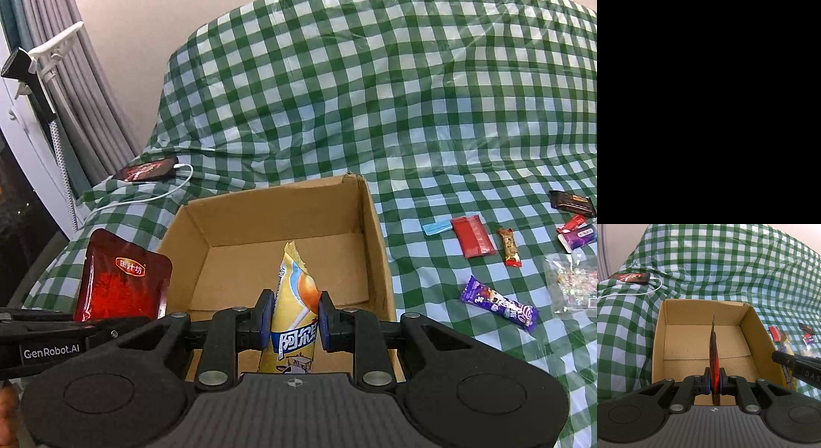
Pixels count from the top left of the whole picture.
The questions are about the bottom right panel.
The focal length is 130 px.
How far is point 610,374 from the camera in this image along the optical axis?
183 mm

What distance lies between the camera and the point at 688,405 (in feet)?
0.200

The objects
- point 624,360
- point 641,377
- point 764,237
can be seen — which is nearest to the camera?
point 624,360

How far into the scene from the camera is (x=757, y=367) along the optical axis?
1.183 feet

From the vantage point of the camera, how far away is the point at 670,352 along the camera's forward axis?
0.353 meters

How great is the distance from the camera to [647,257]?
1.439ft

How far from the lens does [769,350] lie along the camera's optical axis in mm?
314

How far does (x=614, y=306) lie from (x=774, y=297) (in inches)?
28.95

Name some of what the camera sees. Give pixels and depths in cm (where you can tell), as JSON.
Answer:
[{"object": "open cardboard box", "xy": [691, 342], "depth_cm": 38.9}, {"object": "red snack pouch", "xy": [714, 354]}, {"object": "yellow bag", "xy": [789, 378]}]

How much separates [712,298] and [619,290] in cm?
41.6

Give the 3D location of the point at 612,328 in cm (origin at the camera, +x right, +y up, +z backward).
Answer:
(-21.8, 1.9, -22.9)

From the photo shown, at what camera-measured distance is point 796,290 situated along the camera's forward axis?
2.007 ft

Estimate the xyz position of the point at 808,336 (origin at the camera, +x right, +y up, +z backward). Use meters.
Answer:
(0.539, 0.003, -0.547)

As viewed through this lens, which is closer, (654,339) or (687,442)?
(687,442)

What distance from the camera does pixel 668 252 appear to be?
0.454 metres

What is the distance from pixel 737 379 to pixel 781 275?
2.304 feet

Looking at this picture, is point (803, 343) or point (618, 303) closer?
point (618, 303)

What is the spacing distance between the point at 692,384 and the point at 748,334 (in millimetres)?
355
